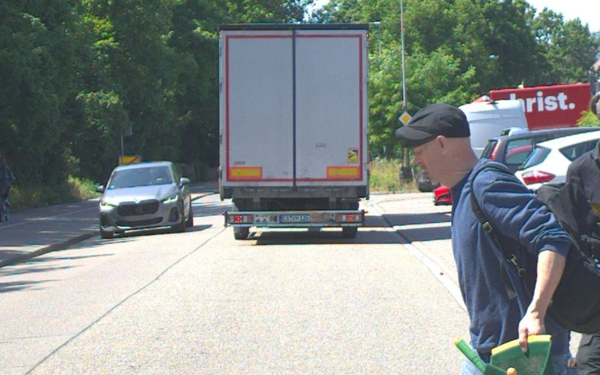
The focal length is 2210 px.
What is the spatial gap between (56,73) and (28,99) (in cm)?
275

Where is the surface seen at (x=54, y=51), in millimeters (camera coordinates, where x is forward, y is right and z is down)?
(68300, -7596, -4170)

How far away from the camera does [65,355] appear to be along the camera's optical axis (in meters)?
17.2

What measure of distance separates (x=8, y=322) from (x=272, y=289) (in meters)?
3.83

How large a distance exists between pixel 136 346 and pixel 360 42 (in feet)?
65.7

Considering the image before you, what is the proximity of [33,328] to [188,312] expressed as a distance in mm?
1664

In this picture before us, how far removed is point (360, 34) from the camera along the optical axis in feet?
122

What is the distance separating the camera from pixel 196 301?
22.8m

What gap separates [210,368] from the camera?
52.7ft

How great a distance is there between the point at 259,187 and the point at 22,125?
33854 mm

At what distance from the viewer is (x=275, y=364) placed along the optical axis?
53.4 feet

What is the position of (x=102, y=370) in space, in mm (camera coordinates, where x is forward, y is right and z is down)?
(15935, -1432, 1311)

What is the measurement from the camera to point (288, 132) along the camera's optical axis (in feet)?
122

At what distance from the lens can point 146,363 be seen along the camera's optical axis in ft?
54.0

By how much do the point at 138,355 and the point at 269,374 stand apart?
6.15 feet

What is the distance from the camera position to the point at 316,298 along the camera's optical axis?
22.9 m

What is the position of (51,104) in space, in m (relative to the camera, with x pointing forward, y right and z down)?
(67.94, -7.65, -2.52)

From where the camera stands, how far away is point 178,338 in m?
18.3
